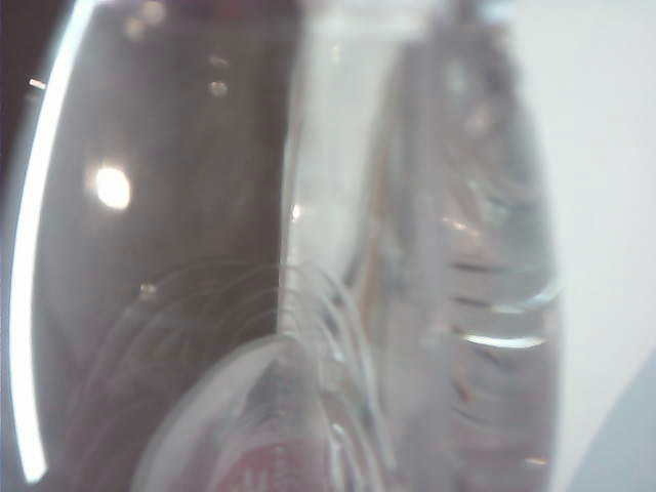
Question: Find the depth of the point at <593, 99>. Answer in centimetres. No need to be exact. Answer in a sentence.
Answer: The range from the camera to the point at <593, 99> is 18 centimetres.

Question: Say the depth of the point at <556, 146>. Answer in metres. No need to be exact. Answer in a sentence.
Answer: The camera sees the point at <556, 146> at a depth of 0.20 metres.

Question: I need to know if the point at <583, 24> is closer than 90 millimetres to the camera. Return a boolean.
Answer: false

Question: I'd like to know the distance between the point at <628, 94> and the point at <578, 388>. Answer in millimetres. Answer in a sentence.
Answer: Measured in 3D, the distance from the point at <628, 94> to the point at <578, 388> is 120 millimetres.

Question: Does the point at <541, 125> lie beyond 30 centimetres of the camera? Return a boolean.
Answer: false

